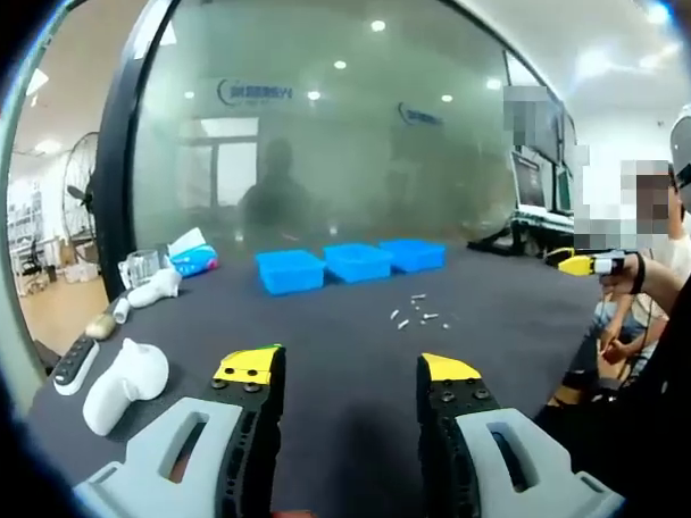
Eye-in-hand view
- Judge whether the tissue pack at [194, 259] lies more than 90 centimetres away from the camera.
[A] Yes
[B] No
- [B]
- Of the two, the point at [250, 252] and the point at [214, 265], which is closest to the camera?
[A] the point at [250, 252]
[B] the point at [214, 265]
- [B]
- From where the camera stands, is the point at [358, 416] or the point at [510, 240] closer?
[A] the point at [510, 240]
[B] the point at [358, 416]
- [B]
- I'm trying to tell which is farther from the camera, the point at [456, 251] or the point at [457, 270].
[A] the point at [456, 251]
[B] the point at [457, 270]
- [A]
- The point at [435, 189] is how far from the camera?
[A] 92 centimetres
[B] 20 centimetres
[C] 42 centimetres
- [A]
